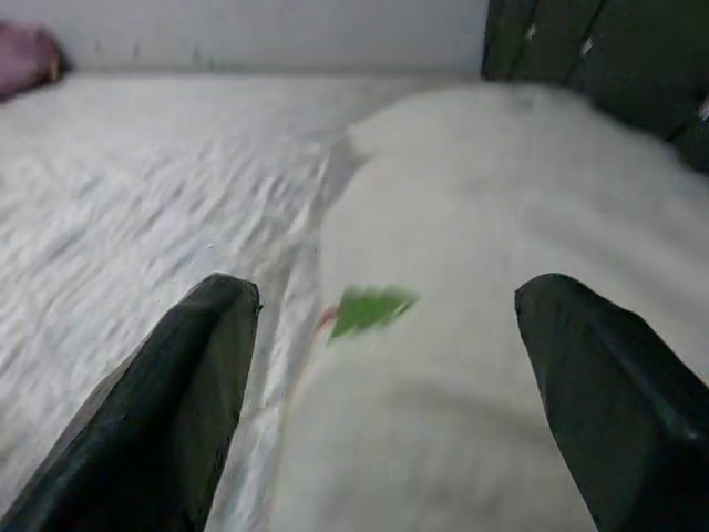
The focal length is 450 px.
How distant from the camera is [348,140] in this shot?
0.553 meters

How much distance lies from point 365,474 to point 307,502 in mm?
29

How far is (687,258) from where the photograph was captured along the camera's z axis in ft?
0.699

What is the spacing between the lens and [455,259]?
238 mm

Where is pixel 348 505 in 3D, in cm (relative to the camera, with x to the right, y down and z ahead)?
(-0.3, 10.1, 18.6)

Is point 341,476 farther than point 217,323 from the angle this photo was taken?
Yes

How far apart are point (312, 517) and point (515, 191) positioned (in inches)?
8.08

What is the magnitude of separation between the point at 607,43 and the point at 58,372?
69.4cm

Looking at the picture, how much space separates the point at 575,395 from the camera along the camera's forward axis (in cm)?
7.9

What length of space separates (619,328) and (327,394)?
6.15 inches

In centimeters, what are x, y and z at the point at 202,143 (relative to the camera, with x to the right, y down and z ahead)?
(-28.8, -22.1, 84.4)

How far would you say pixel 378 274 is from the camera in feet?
0.840

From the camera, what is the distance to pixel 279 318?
434 millimetres

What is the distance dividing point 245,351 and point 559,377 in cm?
6.3

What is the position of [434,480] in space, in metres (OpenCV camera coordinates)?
(0.031, 0.087, 0.179)

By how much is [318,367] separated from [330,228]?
14.6cm

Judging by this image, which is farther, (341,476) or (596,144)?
(596,144)

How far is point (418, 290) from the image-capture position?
0.232m

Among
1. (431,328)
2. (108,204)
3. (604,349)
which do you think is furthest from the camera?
(108,204)

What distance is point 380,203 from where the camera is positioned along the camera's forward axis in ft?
1.059

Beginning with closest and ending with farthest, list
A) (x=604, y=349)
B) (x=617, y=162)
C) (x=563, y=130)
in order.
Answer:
1. (x=604, y=349)
2. (x=617, y=162)
3. (x=563, y=130)

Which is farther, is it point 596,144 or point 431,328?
point 596,144

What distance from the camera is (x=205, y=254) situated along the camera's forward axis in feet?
1.727
